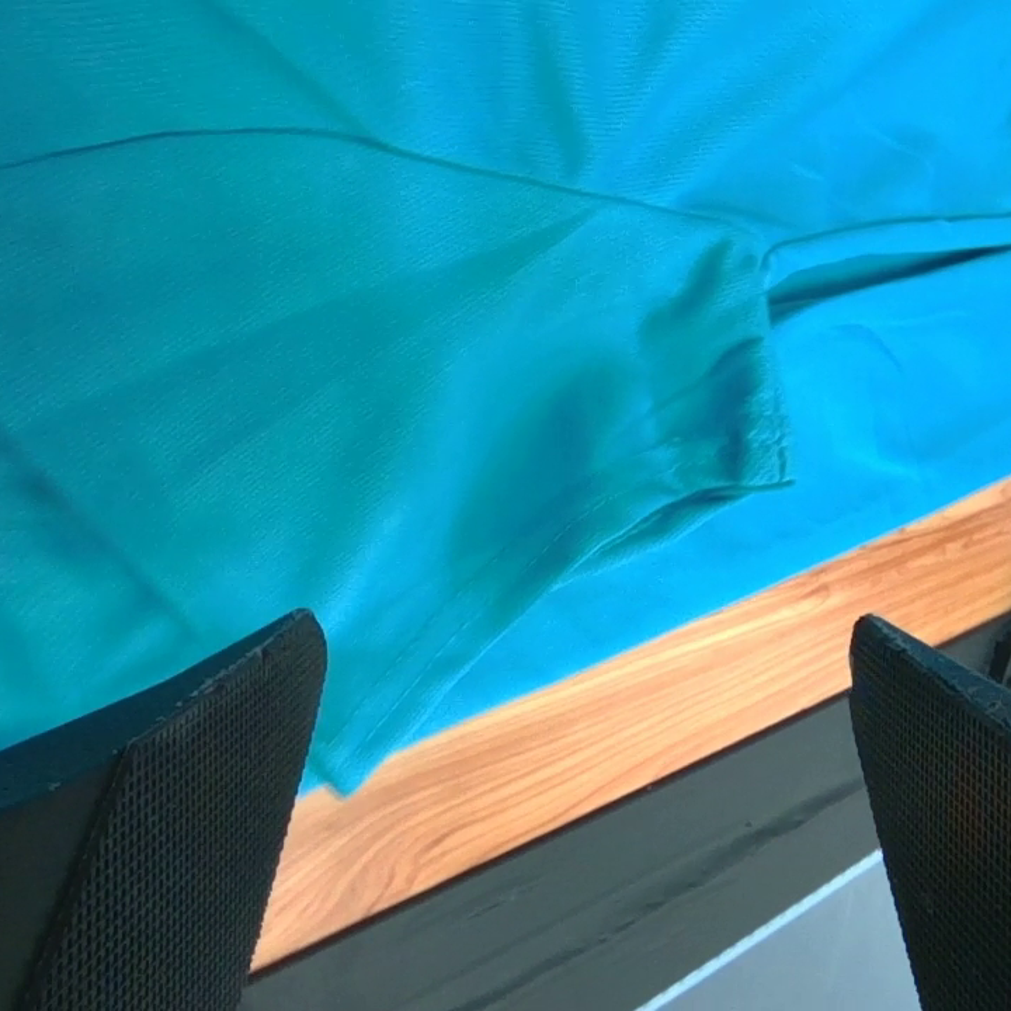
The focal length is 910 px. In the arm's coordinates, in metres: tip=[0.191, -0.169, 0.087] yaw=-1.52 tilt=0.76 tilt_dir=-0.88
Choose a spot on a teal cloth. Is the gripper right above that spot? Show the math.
Teal cloth: pixel (441, 320)
Spot straight below the gripper: (368, 469)
Error right in the picture ~ 0.021 m
Error up in the picture ~ 0.032 m
Picture right, in the arm's axes = (cos(yaw), sin(yaw)) = (cos(-1.52), sin(-1.52)) = (0.051, -0.999)
Picture up, in the arm's axes = (-sin(yaw), cos(yaw)) = (0.999, 0.051)
Move = error right * picture right + error up * picture up = 0.021 * (0.051, -0.999) + 0.032 * (0.999, 0.051) = (0.033, -0.019) m
New position = tip + move = (0.191, -0.169) + (0.033, -0.019) = (0.224, -0.188) m
Distance to move = sqrt(0.033**2 + (-0.019)**2) = 0.038 m
Lined up (within 0.02 m)? 0.038 >= 0.02, so no
